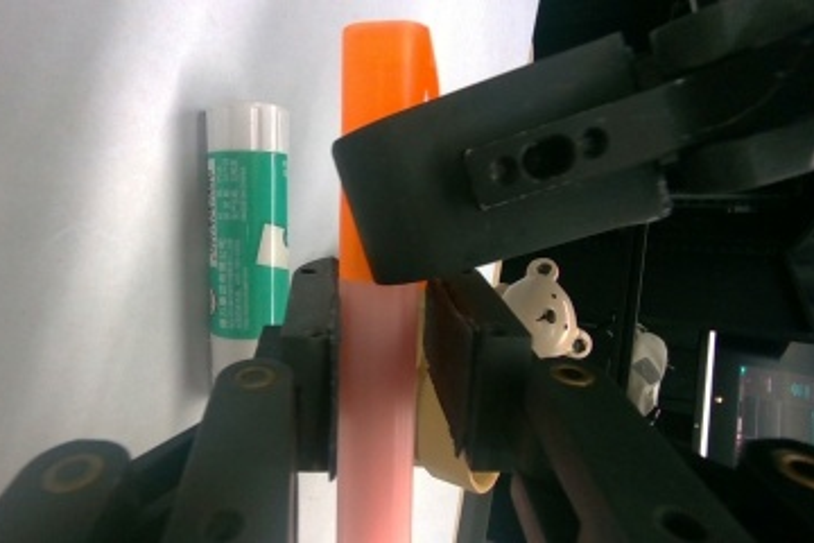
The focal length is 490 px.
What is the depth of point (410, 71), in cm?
7.7
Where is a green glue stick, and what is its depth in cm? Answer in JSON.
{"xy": [247, 127], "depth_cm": 14.0}
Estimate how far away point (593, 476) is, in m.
0.05
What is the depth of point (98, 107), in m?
0.12
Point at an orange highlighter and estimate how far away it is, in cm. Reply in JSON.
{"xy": [390, 82], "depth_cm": 7.6}
